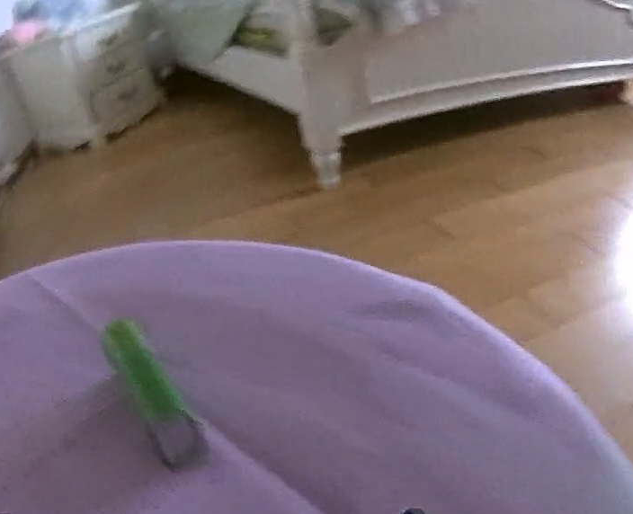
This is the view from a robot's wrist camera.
> distance from camera to the wooden floor at pixel (468, 208)? I need it in metres. Round it.
Roughly 1.5m.
> Of the spot at pixel (106, 101) and the green box at pixel (154, 387), which sits deeper in the scene?
The spot at pixel (106, 101) sits farther back.
> What's the depth of the spot at pixel (168, 70) in this frame? I need it in metres. Round it.
Its depth is about 2.9m.
> Length of the straight line joining the spot at pixel (359, 57) and the spot at pixel (475, 245)? I need it in metres. Round it.
0.6m
> Does the spot at pixel (475, 245) lie beyond 2.1m of the camera?
No.
> Checking: how far is the spot at pixel (318, 421) from my camera right now? I need it in metres. Round it.
Roughly 0.2m from the viewpoint.
> How do the spot at pixel (79, 197) and the spot at pixel (359, 57) compare, which is closer to the camera?
Going with the spot at pixel (359, 57).
